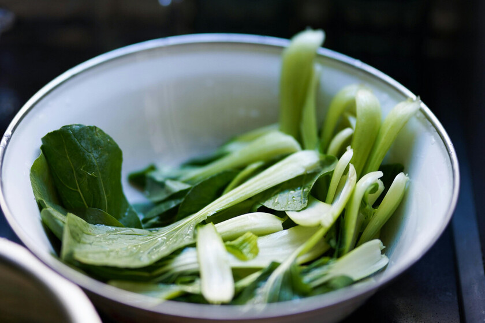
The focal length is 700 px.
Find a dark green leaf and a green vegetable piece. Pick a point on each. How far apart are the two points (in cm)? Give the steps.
Dark green leaf: pixel (88, 171), depth ~ 36.0 cm
Green vegetable piece: pixel (172, 233), depth ~ 34.6 cm
Difference across the image ~ 5.4 cm
Depth difference = 36.0 - 34.6 = 1.4 cm
Distance = sqrt(difference across the image**2 + depth difference**2) = sqrt(5.4**2 + 1.4**2) = 5.6 cm
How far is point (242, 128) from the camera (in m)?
0.47
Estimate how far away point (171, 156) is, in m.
0.46
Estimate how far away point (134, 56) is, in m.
0.44
